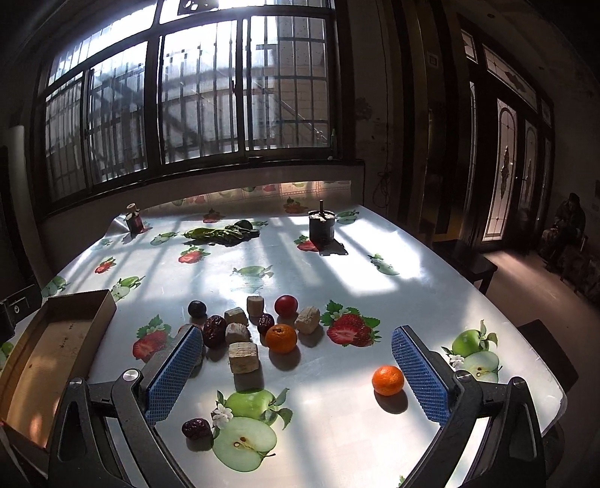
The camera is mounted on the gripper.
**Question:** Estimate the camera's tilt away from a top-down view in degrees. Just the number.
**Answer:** 65

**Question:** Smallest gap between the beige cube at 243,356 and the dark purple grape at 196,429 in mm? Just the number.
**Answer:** 62

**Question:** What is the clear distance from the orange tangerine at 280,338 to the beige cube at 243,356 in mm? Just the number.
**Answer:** 17

